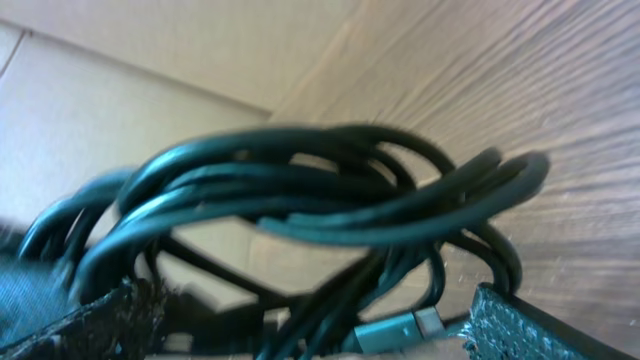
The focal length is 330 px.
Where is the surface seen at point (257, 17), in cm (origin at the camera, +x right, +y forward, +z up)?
(-11.8, 63.9, 31.8)

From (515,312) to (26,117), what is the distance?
105.5cm

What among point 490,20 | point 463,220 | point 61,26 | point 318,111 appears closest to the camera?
point 463,220

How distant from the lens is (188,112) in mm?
935

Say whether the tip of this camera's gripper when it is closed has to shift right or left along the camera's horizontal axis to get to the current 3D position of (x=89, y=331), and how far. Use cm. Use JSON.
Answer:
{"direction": "left", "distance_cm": 4.7}

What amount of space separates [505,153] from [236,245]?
780 millimetres

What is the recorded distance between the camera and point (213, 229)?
89.2 centimetres

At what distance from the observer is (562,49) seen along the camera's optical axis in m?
0.233

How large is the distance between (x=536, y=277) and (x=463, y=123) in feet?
0.480

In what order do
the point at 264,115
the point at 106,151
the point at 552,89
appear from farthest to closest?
the point at 264,115, the point at 106,151, the point at 552,89

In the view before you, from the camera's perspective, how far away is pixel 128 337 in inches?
3.15

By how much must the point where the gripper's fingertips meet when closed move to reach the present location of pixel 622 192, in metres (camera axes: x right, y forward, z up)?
(0.177, 0.091, 0.027)

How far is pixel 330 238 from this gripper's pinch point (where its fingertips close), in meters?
0.026

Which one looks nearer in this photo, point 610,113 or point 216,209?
point 216,209

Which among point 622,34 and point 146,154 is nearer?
point 622,34

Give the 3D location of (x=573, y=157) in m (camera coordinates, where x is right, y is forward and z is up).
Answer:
(0.170, 0.213, 0.014)

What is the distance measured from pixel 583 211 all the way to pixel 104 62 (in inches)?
40.89

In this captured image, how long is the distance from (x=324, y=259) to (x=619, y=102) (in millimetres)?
390

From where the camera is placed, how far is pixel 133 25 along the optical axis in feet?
2.299

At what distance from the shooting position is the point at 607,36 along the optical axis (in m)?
0.209

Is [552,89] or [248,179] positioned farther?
[552,89]

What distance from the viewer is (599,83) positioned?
207mm

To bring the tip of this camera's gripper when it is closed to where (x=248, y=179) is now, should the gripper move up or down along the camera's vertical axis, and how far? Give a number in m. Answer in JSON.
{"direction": "up", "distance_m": 0.035}

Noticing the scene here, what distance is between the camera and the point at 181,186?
0.083 metres

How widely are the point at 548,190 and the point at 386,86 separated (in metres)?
0.262

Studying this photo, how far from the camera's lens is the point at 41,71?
808 mm

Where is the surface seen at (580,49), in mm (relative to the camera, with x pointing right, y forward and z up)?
(182, 222, 89)
